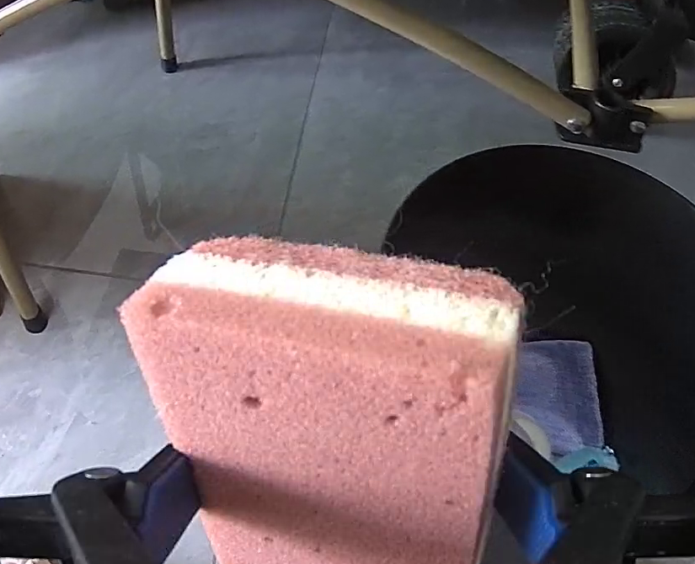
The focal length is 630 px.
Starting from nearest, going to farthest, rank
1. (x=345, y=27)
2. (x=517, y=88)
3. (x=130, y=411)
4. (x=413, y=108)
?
(x=517, y=88) → (x=130, y=411) → (x=413, y=108) → (x=345, y=27)

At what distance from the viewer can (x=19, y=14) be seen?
294 mm

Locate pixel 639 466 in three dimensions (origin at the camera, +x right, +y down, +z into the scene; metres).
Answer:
(0.202, 0.127, 0.389)

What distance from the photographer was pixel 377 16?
26.7 cm

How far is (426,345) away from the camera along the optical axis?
9.0 cm

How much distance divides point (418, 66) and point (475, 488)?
0.828 m

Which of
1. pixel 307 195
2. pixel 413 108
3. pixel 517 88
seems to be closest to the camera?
pixel 517 88

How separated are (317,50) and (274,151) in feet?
0.752

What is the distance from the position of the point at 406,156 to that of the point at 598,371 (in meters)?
0.380

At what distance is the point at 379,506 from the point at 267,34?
87.5 centimetres

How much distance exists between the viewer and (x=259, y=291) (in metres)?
0.098

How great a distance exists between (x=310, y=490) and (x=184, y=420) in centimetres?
2.6

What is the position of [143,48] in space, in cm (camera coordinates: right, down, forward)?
(-29.5, -33.9, 83.6)

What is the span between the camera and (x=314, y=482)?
0.355ft

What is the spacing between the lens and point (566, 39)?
742mm

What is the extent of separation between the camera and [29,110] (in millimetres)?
744

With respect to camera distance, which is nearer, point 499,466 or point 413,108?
point 499,466

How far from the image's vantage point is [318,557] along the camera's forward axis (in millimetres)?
121

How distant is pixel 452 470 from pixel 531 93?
24.0 centimetres

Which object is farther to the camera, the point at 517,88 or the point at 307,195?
the point at 307,195

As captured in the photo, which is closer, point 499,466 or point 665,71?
point 499,466

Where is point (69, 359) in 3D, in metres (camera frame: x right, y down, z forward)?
(-0.257, 0.071, 0.540)

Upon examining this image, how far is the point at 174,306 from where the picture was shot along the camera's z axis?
3.88 inches
